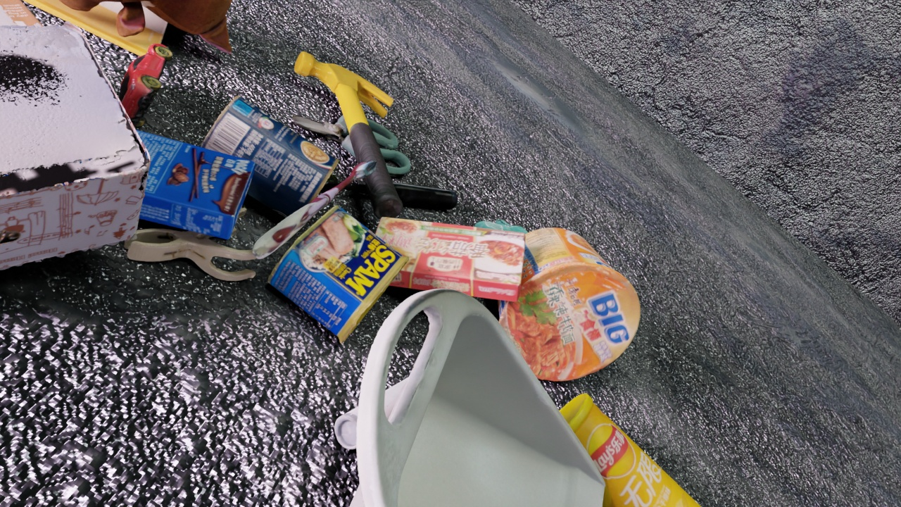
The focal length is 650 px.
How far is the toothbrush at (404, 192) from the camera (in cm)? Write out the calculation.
Edges: (324, 185), (458, 202)
Actual size across the view ≈ 16.1 cm
Size in pixels = √((458 − 324)² + (202 − 185)²) = 135 px
Depth = focal length × actual size ÷ size in pixels = 650 × 16.1 ÷ 135 = 77.5 cm
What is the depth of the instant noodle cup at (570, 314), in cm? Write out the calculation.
Edges: (562, 228), (562, 381)
Actual size across the view ≈ 17.0 cm
Size in pixels = 381 − 228 = 153 px
Depth = focal length × actual size ÷ size in pixels = 650 × 17.0 ÷ 153 = 72.2 cm
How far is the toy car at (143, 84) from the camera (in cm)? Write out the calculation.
Edges: (164, 45), (129, 117)
Actual size across the view ≈ 7.5 cm
Size in pixels = √((164 − 129)² + (117 − 45)²) = 80 px
Depth = focal length × actual size ÷ size in pixels = 650 × 7.5 ÷ 80 = 60.9 cm
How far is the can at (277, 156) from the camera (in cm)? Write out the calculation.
Edges: (214, 122), (320, 193)
Actual size across the view ≈ 12.0 cm
Size in pixels = √((320 − 214)² + (193 − 122)²) = 128 px
Depth = focal length × actual size ÷ size in pixels = 650 × 12.0 ÷ 128 = 60.9 cm
